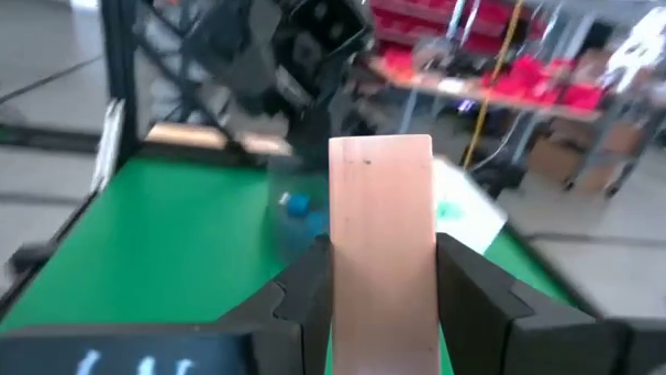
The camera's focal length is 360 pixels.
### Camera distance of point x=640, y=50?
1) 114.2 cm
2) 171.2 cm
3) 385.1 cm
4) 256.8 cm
4

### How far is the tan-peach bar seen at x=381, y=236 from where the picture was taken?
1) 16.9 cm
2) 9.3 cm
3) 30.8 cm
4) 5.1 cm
2

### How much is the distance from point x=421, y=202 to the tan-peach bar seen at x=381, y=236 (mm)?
14 mm

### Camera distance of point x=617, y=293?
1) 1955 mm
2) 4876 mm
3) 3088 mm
1

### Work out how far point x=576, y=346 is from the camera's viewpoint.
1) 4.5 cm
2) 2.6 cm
1

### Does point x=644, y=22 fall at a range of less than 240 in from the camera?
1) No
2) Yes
2

